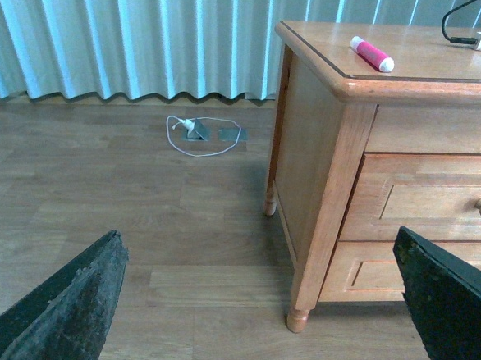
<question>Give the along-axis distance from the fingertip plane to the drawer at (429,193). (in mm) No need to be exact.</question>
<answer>288 mm</answer>
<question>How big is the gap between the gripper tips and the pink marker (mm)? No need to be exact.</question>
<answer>353 mm</answer>
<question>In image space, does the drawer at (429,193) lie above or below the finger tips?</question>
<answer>above</answer>
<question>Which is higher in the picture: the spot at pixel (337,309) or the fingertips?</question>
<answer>the fingertips</answer>
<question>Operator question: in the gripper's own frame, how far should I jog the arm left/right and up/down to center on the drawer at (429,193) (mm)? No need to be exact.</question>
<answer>268 mm right, then 166 mm down</answer>
